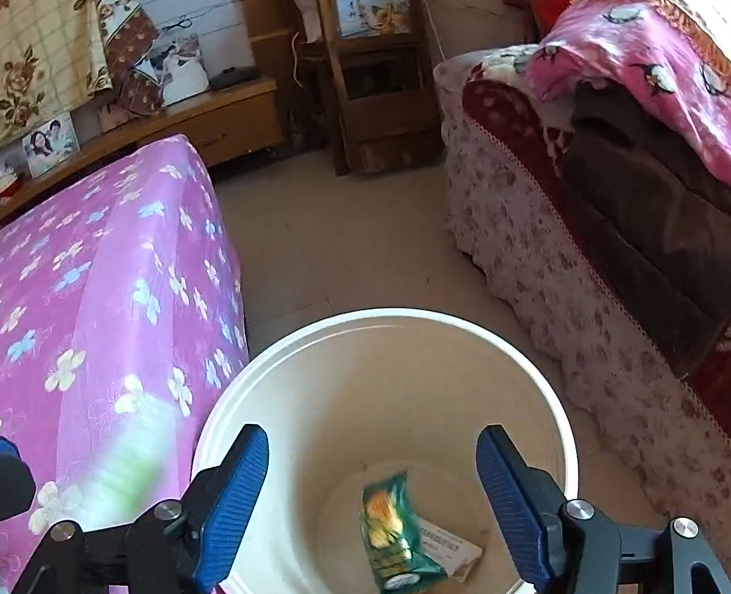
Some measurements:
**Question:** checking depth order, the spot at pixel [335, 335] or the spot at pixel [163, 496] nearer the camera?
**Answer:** The spot at pixel [163, 496].

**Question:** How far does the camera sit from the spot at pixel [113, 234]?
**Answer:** Approx. 356 millimeters.

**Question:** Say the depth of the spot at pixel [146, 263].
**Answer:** Approx. 302 millimeters.

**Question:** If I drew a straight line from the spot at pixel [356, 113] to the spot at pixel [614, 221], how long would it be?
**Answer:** Approx. 1055 millimeters.

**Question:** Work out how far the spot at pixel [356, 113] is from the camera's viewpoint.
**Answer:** Approx. 1203 millimeters.

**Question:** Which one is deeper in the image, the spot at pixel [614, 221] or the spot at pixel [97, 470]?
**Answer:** The spot at pixel [614, 221].

